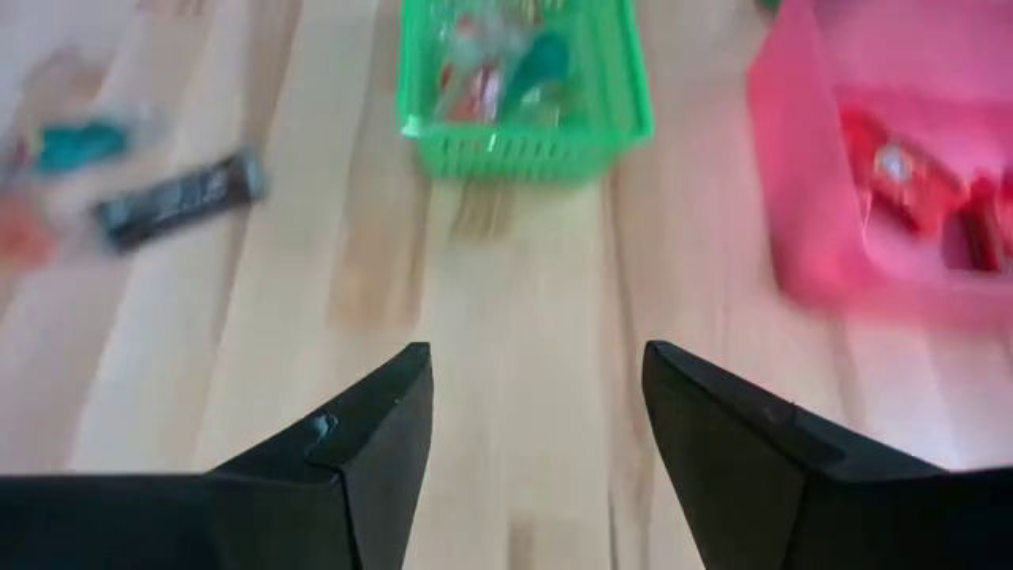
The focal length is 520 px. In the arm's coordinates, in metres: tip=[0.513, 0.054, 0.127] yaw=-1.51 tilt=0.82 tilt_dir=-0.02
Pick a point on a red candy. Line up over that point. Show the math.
Red candy: pixel (909, 181)
Going straight down, the gripper lands at: (504, 451)
Error right in the picture ≈ 0.224 m
Error up in the picture ≈ 0.143 m
Picture right, in the arm's axes = (cos(yaw), sin(yaw)) = (cos(-1.51), sin(-1.51)) = (0.061, -0.998)
Picture up, in the arm's axes = (-sin(yaw), cos(yaw)) = (0.998, 0.061)
Move = error right * picture right + error up * picture up = 0.224 * (0.061, -0.998) + 0.143 * (0.998, 0.061) = (0.156, -0.215) m
New position = tip + move = (0.513, 0.054) + (0.156, -0.215) = (0.669, -0.161) m
Distance to move = sqrt(0.156^2 + (-0.215)^2) = 0.266 m
Lined up to begin with (within 0.02 m)? 0.266 >= 0.02, so no
